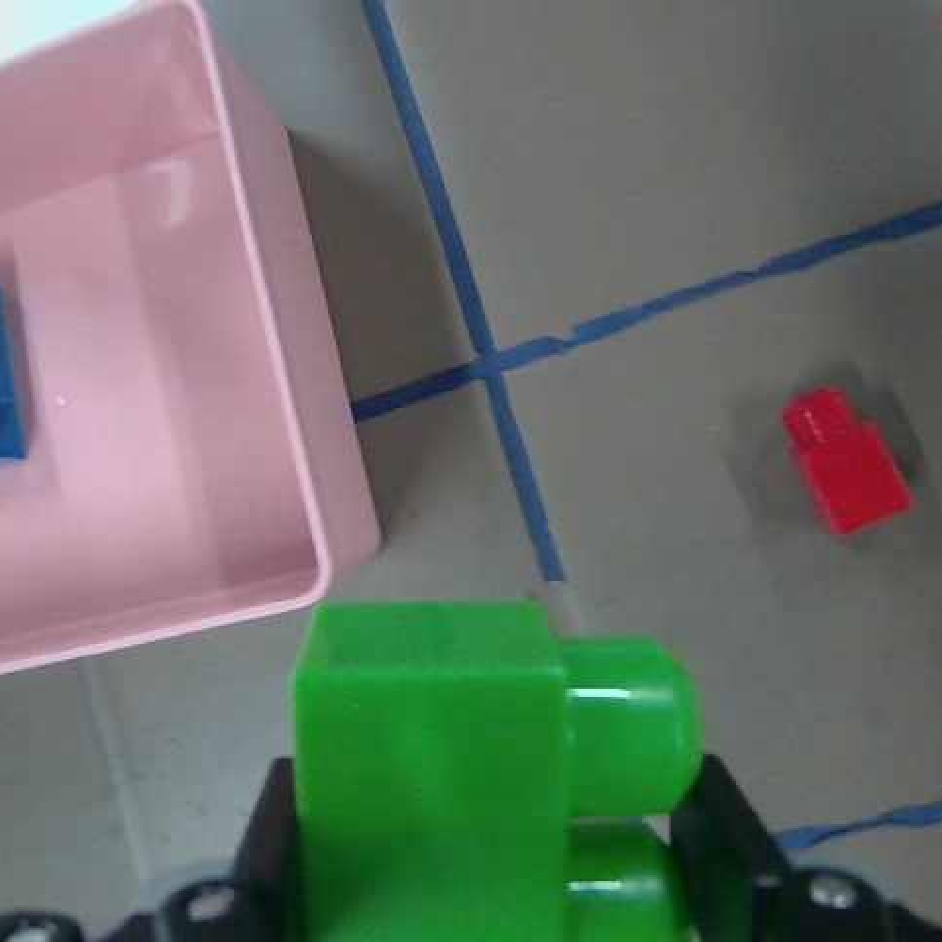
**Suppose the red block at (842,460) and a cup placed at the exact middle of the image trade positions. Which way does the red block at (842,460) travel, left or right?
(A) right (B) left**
B

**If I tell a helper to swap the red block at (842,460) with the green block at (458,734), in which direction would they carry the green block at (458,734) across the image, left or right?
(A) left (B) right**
B

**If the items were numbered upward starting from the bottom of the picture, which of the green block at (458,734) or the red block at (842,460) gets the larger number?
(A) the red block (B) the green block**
A

